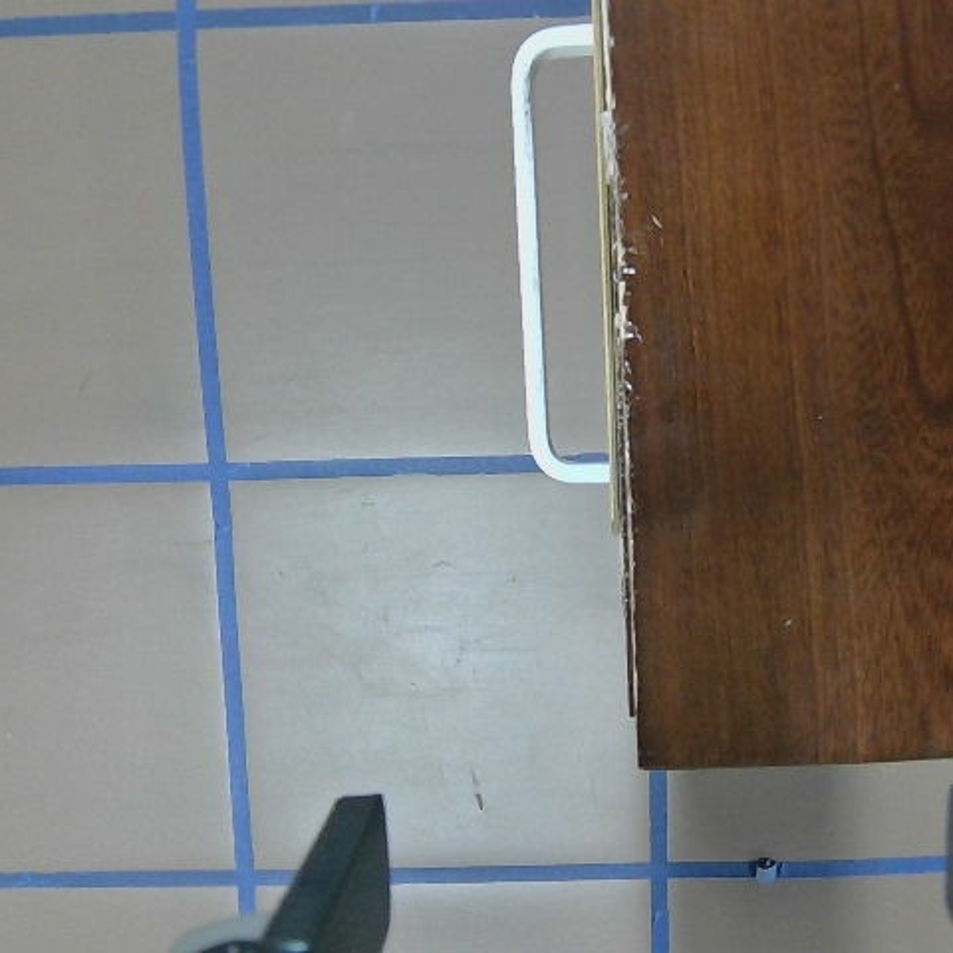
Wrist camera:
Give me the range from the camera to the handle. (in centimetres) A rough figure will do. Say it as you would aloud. thirty-three centimetres
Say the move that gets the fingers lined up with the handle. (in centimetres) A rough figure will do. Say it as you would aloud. left two centimetres; up twenty centimetres
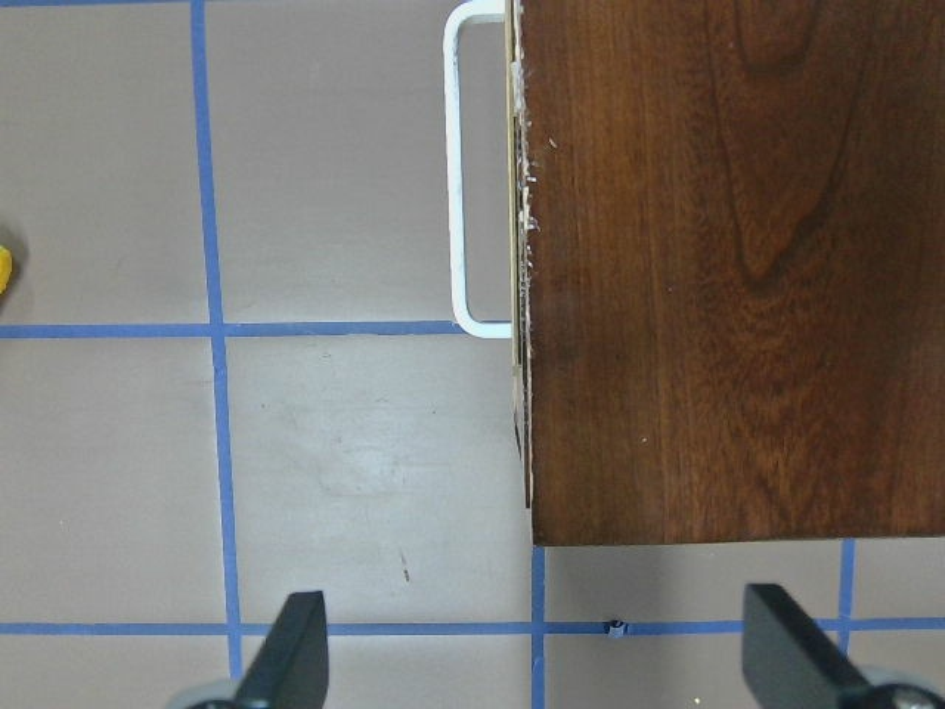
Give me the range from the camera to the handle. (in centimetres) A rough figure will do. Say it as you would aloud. thirty-five centimetres
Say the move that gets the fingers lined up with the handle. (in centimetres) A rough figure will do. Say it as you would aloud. left one centimetre; up five centimetres
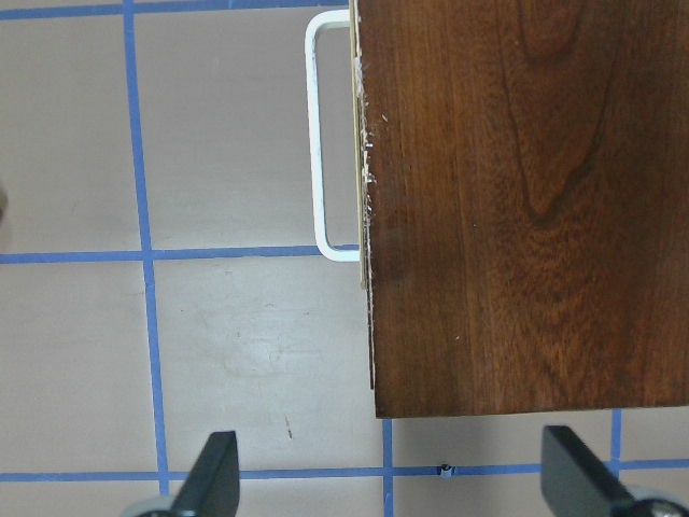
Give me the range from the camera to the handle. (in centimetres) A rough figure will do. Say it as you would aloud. thirty-three centimetres
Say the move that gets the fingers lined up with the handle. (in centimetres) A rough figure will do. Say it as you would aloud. left two centimetres; up twenty centimetres
